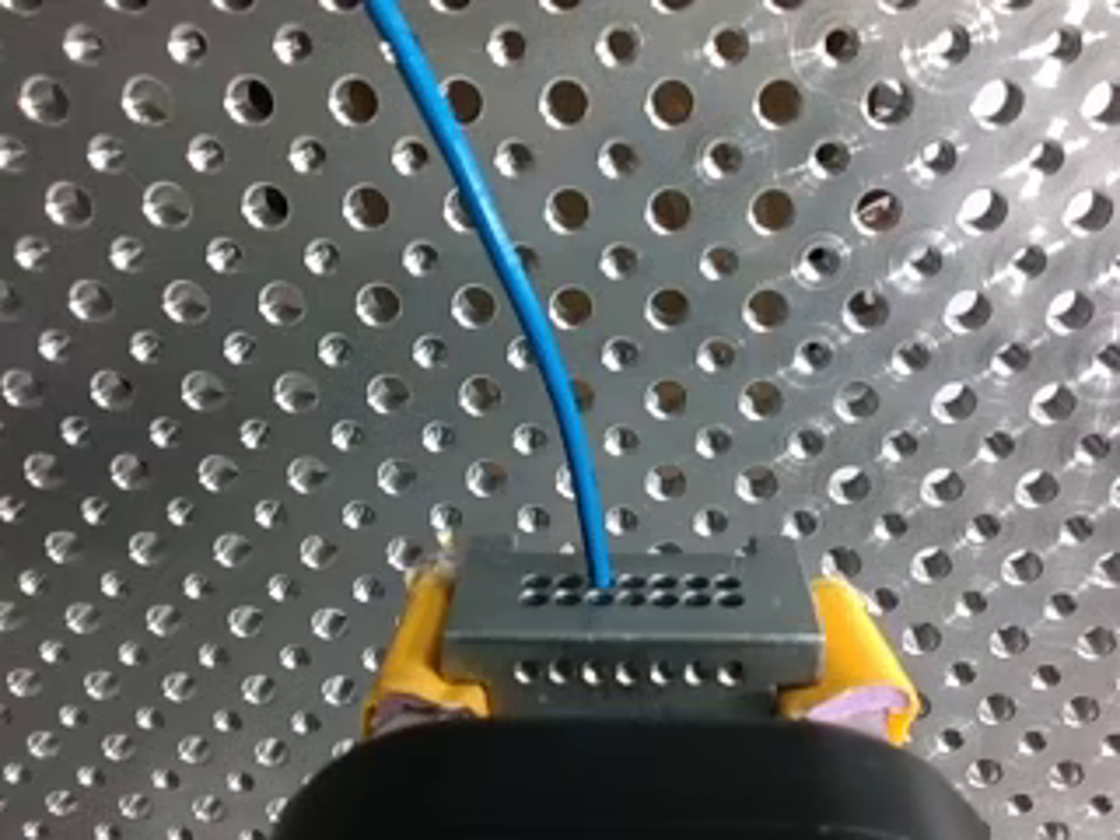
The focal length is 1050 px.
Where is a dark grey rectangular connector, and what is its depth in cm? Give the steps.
Location: (680, 642)
Endpoints: (446, 628), (817, 628)
Span in pixels = 817 - 446 = 371 px
Physical span ~ 3.8 cm
Distance = focal length * physical span / span in pixels = 1050 * 3.8 / 371 = 10.8 cm
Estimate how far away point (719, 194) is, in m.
0.20
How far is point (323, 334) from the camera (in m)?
0.22
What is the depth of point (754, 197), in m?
0.20
